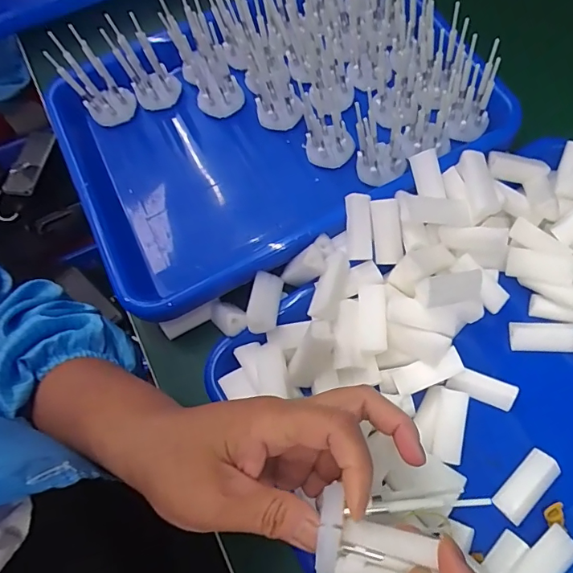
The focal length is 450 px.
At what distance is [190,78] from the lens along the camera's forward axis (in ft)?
1.387

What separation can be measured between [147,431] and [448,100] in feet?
1.001

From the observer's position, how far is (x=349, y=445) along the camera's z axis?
0.189 m

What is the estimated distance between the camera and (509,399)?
0.918 ft

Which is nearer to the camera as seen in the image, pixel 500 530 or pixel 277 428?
pixel 277 428

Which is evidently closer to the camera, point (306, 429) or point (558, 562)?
point (306, 429)

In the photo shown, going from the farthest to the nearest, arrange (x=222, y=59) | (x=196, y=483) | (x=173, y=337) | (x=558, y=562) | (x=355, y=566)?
1. (x=222, y=59)
2. (x=173, y=337)
3. (x=558, y=562)
4. (x=196, y=483)
5. (x=355, y=566)

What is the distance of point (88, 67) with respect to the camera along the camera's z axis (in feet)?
1.358

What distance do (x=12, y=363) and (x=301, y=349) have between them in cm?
16.8

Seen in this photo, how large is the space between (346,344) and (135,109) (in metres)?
0.283

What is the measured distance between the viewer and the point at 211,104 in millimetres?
403

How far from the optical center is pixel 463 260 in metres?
0.302

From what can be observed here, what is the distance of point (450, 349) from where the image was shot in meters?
0.276

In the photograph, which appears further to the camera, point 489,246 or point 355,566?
point 489,246

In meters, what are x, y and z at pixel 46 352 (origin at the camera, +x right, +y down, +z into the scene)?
(-0.142, 0.040, 0.308)

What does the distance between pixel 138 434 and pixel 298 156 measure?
247 mm

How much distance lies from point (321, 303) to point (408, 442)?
110 millimetres

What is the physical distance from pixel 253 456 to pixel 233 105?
0.305 meters

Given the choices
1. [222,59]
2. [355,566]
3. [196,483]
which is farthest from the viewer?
[222,59]

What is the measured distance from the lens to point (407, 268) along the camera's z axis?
28.4 cm

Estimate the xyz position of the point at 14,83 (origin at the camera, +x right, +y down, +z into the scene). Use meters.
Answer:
(-0.501, -0.389, 0.975)

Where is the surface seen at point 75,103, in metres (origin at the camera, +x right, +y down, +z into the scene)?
(-0.168, -0.152, 0.414)

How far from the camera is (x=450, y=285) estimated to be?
27.1 cm
